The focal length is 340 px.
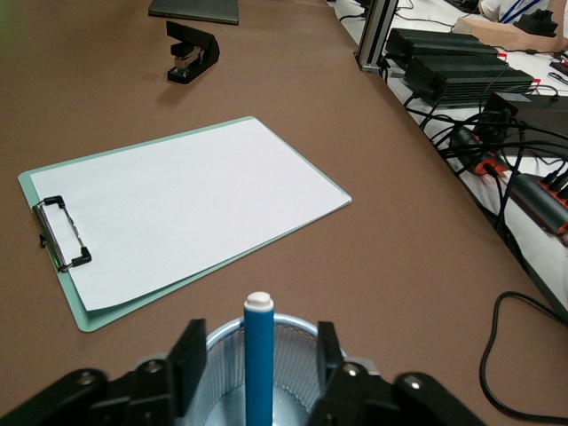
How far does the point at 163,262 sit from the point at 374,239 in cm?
22.0

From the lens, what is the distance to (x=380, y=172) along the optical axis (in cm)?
47.4

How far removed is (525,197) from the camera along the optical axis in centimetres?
47.2

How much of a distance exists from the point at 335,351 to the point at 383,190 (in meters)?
0.35

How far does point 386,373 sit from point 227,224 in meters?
0.20

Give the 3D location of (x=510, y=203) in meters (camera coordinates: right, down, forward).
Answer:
(0.318, -0.015, 0.482)

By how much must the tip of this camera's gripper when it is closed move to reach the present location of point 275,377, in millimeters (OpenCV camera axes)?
(4, 46, 57)

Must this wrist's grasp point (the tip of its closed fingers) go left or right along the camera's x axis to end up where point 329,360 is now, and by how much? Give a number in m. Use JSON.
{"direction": "right", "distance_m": 0.026}

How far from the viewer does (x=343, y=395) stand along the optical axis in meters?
0.10

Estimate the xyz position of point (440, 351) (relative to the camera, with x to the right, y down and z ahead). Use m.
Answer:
(0.133, 0.118, 0.294)

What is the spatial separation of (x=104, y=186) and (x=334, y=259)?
26.0 centimetres

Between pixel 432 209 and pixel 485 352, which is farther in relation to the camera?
pixel 432 209

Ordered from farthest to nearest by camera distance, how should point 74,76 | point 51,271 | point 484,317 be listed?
point 74,76
point 484,317
point 51,271

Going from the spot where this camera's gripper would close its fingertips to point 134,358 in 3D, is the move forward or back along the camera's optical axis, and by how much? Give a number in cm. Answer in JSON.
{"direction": "forward", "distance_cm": 8.9}

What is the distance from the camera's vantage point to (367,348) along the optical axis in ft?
0.94

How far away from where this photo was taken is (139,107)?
50.4 cm

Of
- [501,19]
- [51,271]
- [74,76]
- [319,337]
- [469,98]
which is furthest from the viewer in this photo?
[501,19]

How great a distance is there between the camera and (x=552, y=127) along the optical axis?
1.708 ft

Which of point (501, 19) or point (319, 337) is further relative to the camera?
point (501, 19)

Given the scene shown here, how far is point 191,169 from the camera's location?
41.6cm

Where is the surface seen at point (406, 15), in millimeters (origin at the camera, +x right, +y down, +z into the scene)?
(432, -712, 1218)

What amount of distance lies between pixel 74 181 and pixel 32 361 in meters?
0.20

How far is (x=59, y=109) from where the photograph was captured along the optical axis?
469mm

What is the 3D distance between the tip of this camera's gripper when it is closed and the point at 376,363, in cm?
15.4

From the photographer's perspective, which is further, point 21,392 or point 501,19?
point 501,19

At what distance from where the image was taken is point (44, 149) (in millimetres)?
406

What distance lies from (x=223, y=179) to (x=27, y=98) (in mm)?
321
